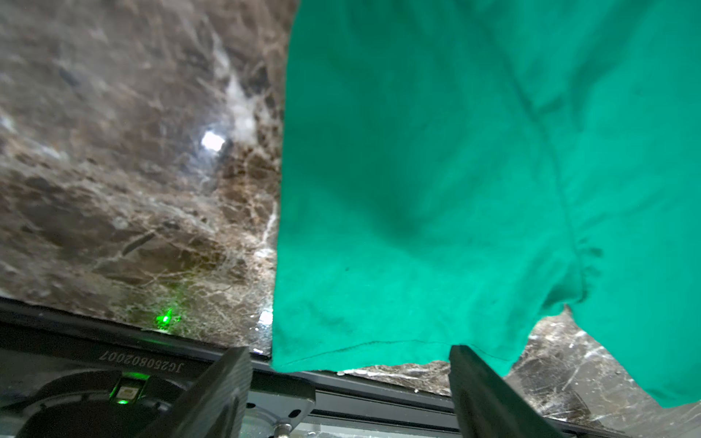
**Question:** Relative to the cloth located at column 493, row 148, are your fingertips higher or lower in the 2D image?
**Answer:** Lower

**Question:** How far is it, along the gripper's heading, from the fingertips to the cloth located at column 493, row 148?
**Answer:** 1.4 inches

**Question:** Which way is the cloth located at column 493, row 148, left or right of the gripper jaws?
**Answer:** Right

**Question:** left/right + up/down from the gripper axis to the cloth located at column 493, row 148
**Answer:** Right: 2.3 inches, up: 2.6 inches

